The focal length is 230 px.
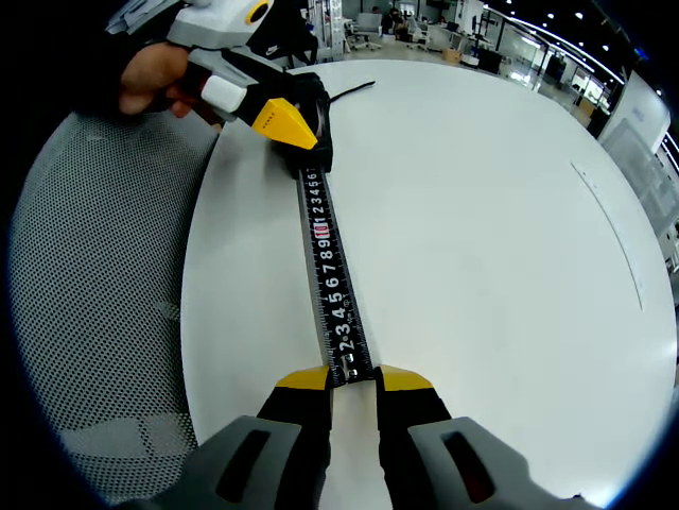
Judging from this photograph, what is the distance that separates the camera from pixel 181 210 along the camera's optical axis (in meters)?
0.200

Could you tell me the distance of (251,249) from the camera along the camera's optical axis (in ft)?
0.549

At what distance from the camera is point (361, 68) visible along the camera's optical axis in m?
0.355

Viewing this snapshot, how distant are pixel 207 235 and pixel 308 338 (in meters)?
0.132

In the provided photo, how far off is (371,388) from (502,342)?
0.325ft

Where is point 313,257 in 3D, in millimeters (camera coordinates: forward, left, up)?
(147, 22, 3)

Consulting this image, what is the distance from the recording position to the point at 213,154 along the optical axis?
0.233 meters

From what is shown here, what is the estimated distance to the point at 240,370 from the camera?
0.128 m

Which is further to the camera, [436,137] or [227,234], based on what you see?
[436,137]

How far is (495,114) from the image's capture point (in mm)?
274

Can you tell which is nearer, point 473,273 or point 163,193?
point 473,273

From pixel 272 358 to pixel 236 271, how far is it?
2.85 inches

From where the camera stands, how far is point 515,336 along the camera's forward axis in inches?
5.05

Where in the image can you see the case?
[323, 140]

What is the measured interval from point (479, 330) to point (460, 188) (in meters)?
0.131

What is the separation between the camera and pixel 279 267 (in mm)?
159

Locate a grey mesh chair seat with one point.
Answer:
(101,298)

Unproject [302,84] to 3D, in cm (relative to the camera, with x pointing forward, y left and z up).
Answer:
(13.5, 3.5, 14.0)

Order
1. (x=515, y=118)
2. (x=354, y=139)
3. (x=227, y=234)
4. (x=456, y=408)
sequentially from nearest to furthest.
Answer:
1. (x=456, y=408)
2. (x=227, y=234)
3. (x=354, y=139)
4. (x=515, y=118)
